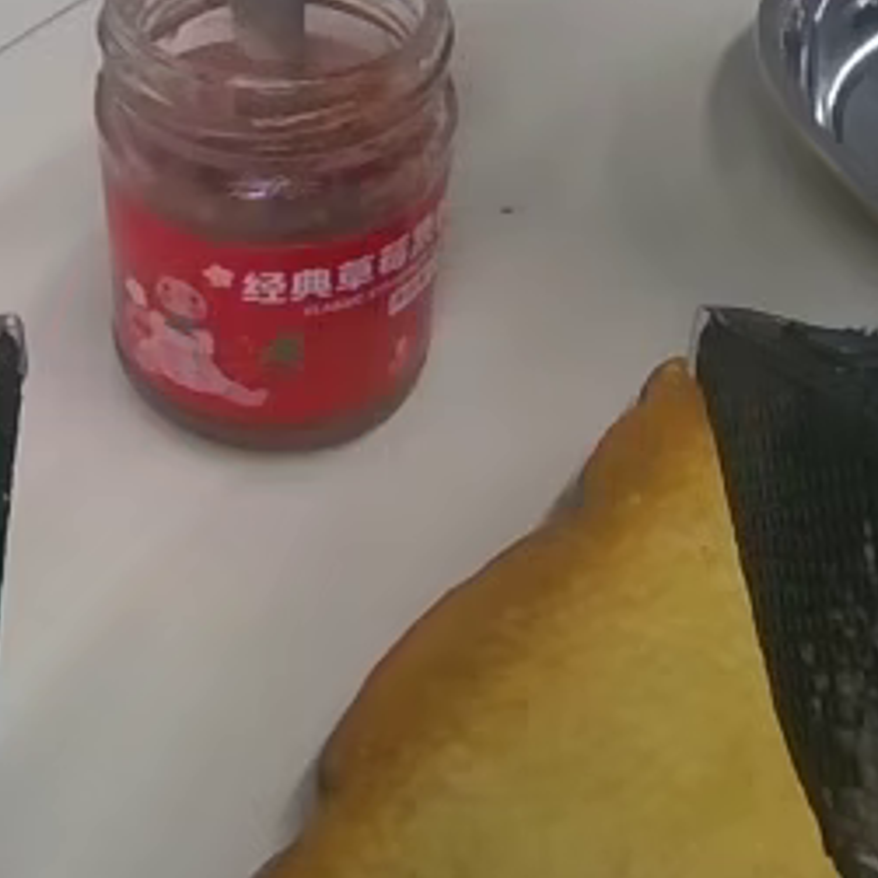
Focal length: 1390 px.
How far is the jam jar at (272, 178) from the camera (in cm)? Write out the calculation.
True span: about 5.2 cm
Opposite edges: (106, 178), (445, 178)
Span in pixels = 445 - 106 = 339 px
Depth = focal length * true span / span in pixels = 1390 * 5.2 / 339 = 21.3 cm
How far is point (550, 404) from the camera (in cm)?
25.0
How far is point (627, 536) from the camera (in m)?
0.203
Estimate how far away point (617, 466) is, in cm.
21.3
